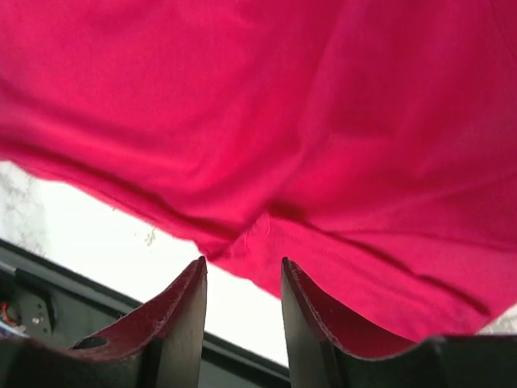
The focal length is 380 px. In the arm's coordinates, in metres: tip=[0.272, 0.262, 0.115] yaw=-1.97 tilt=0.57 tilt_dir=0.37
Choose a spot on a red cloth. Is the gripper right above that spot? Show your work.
Red cloth: at (361, 129)
Spot straight below the gripper: (308, 184)
Gap right in the picture: about 0.026 m
Gap up in the picture: about 0.035 m
Picture right, in the arm's axes = (cos(yaw), sin(yaw)) = (cos(-1.97), sin(-1.97)) = (-0.389, -0.921)
Picture up, in the arm's axes = (-sin(yaw), cos(yaw)) = (0.921, -0.389)
Move = gap right * picture right + gap up * picture up = 0.026 * (-0.389, -0.921) + 0.035 * (0.921, -0.389) = (0.022, -0.038) m
Goal = tip + move = (0.272, 0.262) + (0.022, -0.038) = (0.294, 0.224) m
Length of the move = sqrt(0.022^2 + (-0.038)^2) = 0.044 m
Lined up (within 0.02 m)? 0.044 >= 0.02, so no
